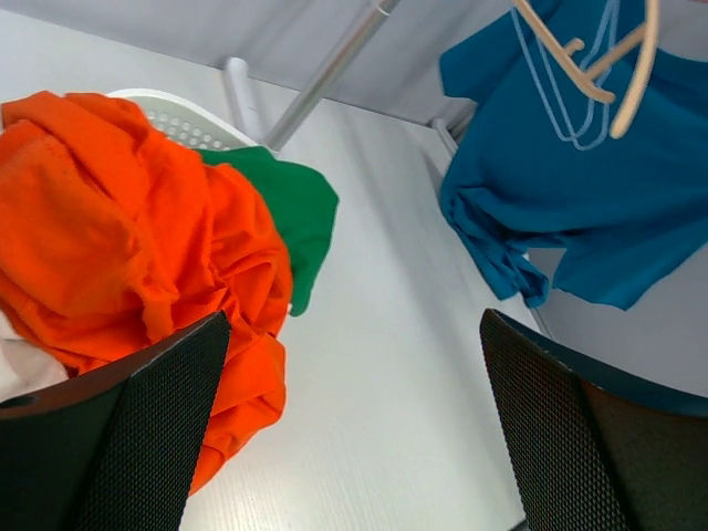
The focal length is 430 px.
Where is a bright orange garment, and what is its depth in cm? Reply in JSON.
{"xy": [131, 240], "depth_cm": 24.2}
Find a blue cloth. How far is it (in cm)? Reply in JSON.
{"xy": [623, 204], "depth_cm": 54.9}
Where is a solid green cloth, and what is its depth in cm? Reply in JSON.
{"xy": [301, 199], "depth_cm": 43.1}
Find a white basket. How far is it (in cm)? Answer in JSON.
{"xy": [183, 121], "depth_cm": 45.2}
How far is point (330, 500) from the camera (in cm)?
40.8
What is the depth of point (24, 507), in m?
0.06
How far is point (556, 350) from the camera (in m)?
0.10
